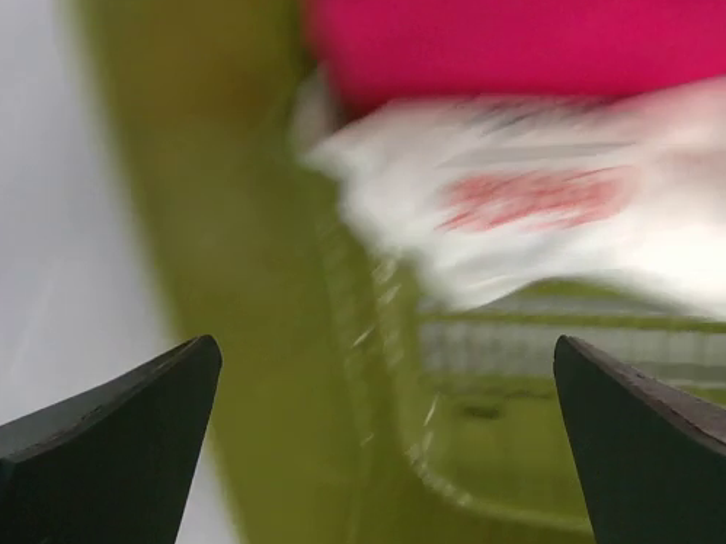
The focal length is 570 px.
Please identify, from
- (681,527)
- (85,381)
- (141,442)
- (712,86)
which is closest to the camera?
(681,527)

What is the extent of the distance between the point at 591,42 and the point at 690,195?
0.059 metres

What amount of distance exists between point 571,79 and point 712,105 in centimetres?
4.6

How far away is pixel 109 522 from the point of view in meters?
0.095

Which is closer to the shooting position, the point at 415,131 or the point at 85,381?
the point at 415,131

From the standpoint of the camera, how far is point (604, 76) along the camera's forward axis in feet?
0.608

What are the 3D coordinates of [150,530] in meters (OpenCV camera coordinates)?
(-0.040, 0.049, 0.110)

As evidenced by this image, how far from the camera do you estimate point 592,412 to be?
0.120m

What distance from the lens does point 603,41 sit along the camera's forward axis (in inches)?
6.98

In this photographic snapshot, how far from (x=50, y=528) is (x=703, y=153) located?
0.199 meters

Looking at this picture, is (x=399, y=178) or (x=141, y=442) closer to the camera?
(x=141, y=442)

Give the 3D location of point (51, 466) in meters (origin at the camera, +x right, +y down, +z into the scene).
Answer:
(-0.042, 0.026, 0.079)

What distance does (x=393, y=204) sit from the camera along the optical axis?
0.208 meters

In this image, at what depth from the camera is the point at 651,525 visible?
9.3cm

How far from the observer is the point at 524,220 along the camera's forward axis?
0.197 metres

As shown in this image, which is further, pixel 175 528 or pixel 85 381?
pixel 85 381

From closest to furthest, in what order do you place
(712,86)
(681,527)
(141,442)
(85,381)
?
(681,527) < (141,442) < (712,86) < (85,381)

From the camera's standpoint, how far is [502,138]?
7.62 inches

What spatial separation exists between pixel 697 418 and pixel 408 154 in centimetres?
13.6

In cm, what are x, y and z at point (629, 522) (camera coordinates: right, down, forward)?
(4.9, 4.6, 10.1)

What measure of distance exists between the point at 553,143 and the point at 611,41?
35 mm

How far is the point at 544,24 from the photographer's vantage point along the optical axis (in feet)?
0.577

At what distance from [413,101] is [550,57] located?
0.158 ft
